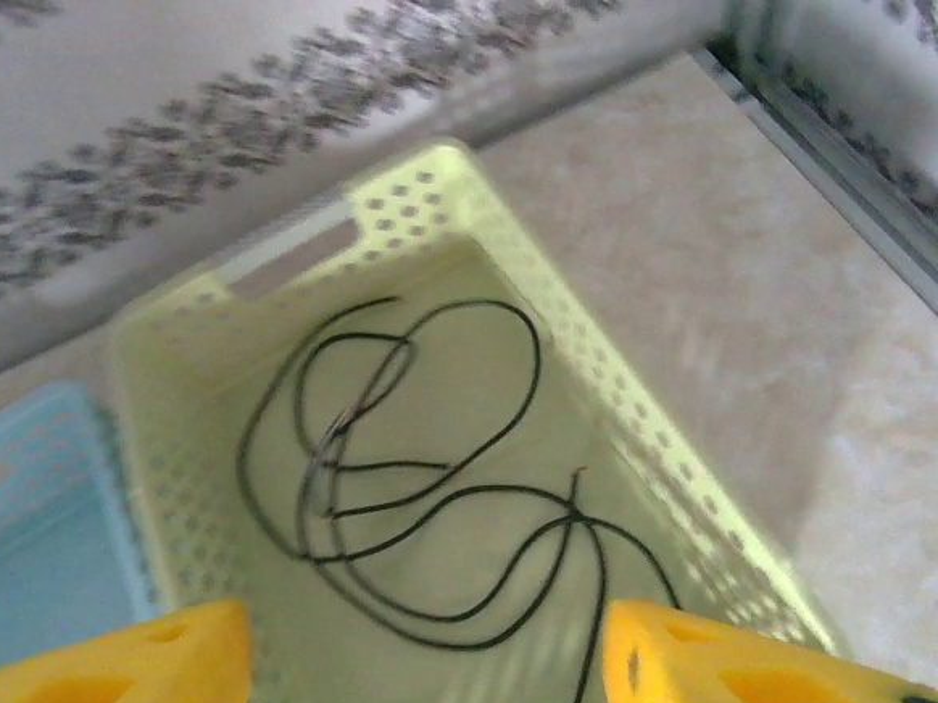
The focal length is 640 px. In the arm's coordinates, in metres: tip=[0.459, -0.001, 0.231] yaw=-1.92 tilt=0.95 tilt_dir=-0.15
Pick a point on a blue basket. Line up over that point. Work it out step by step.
Blue basket: pixel (29, 571)
Spot straight below the gripper: (552, 690)
Offset right in the image ≈ -0.293 m
Offset up in the image ≈ 0.066 m
Image right, in the arm's axes = (cos(yaw), sin(yaw)) = (cos(-1.92), sin(-1.92)) = (-0.342, -0.940)
Image up, in the arm's axes = (-sin(yaw), cos(yaw)) = (0.940, -0.342)
Move = offset right × image right + offset up × image up = -0.293 × (-0.342, -0.940) + 0.066 × (0.940, -0.342) = (0.162, 0.253) m
New position = tip + move = (0.459, -0.001) + (0.162, 0.253) = (0.621, 0.252) m
Length of the move = √(0.162² + 0.253²) = 0.300 m
Lined up to begin with (within 0.02 m)? 0.300 ≥ 0.02, so no
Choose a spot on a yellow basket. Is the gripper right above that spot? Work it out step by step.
Yellow basket: pixel (355, 700)
Spot straight below the gripper: (552, 690)
Offset right in the image ≈ -0.091 m
Offset up in the image ≈ -0.003 m
Image right, in the arm's axes = (cos(yaw), sin(yaw)) = (cos(-1.92), sin(-1.92)) = (-0.342, -0.940)
Image up, in the arm's axes = (-sin(yaw), cos(yaw)) = (0.940, -0.342)
Move = offset right × image right + offset up × image up = -0.091 × (-0.342, -0.940) + (-0.003) × (0.940, -0.342) = (0.028, 0.087) m
New position = tip + move = (0.459, -0.001) + (0.028, 0.087) = (0.487, 0.086) m
Length of the move = √(0.028² + 0.087²) = 0.091 m
Lined up (within 0.02 m)? 0.091 ≥ 0.02, so no
